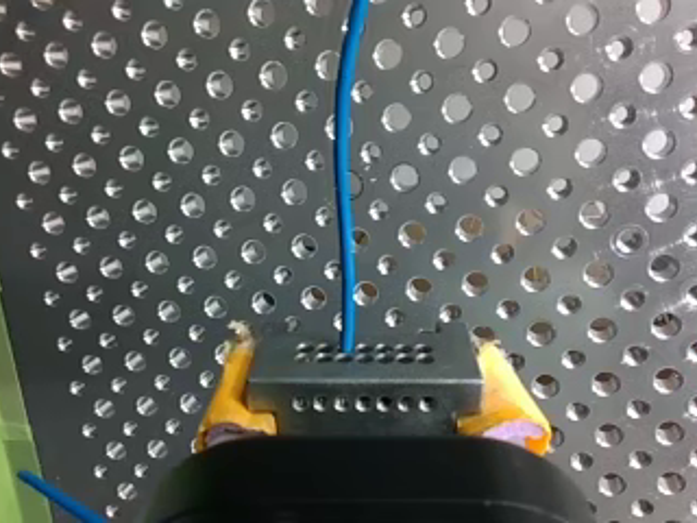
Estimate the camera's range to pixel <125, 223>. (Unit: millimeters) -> 253
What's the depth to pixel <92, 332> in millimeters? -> 270
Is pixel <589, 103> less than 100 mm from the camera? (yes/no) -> No.
